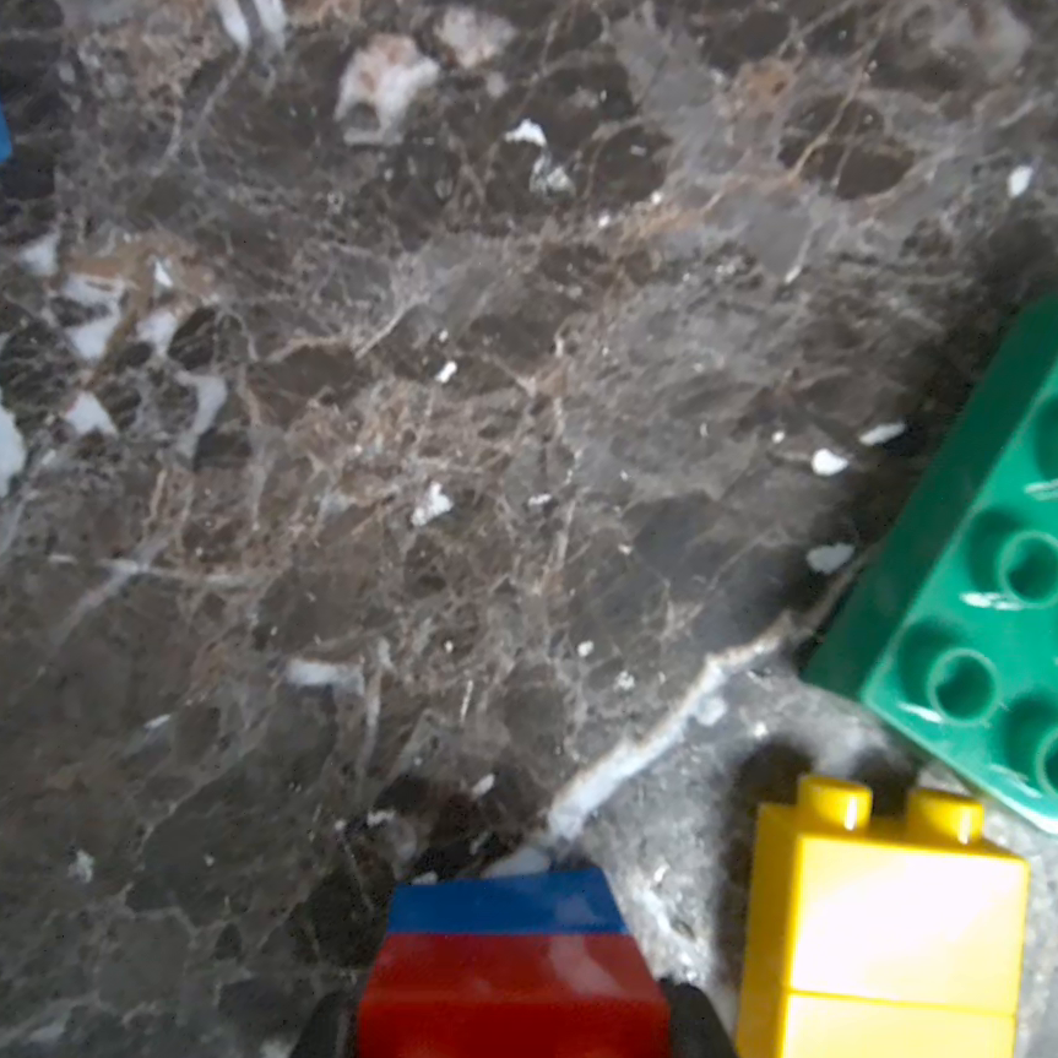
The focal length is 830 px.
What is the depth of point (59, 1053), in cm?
12.1
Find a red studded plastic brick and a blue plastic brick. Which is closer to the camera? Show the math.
Red studded plastic brick: at (509, 1030), depth ~ 8.0 cm
Blue plastic brick: at (558, 902), depth ~ 11.0 cm
Comparison: 8.0 < 11.0
Closer: red studded plastic brick
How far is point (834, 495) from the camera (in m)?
0.12
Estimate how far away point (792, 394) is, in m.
0.12
